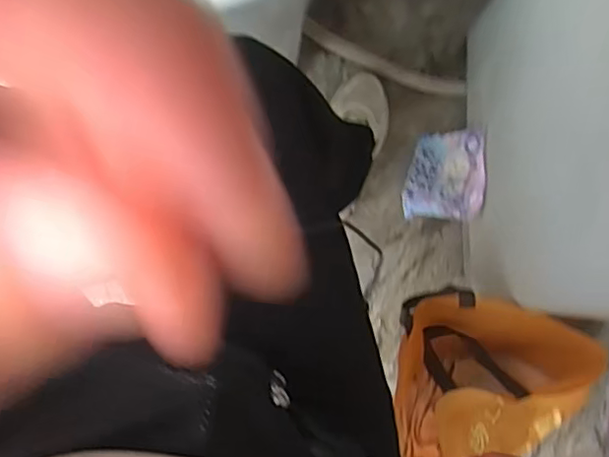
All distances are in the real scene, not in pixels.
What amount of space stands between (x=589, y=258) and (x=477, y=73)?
408 millimetres

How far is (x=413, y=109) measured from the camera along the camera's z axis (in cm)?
106.4

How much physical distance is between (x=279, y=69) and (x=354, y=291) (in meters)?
0.229

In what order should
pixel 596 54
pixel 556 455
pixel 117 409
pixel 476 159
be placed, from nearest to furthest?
pixel 117 409
pixel 596 54
pixel 476 159
pixel 556 455

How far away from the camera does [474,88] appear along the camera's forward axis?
3.193 ft

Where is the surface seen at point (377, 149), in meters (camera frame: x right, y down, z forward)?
(0.130, -0.138, 1.035)

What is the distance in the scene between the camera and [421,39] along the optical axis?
1071mm

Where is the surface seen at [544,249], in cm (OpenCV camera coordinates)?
(31.7, 2.8, 75.2)

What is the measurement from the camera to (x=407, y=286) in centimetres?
106.2

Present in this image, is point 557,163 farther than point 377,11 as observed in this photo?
No

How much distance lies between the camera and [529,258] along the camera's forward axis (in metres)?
0.792

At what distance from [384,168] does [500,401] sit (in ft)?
1.474

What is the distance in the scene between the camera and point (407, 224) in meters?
1.059

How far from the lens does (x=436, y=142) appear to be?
1037mm

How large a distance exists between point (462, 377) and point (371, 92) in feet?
1.671

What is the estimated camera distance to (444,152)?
100.9cm

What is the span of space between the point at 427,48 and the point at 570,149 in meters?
0.457

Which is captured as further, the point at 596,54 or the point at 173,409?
the point at 596,54

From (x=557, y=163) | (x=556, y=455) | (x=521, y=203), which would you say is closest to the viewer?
(x=557, y=163)

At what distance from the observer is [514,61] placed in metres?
0.823

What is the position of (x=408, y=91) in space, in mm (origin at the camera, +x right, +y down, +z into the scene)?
(191, -247, 1069)

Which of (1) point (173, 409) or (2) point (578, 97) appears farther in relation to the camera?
(2) point (578, 97)

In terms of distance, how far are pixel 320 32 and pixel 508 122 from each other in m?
0.387
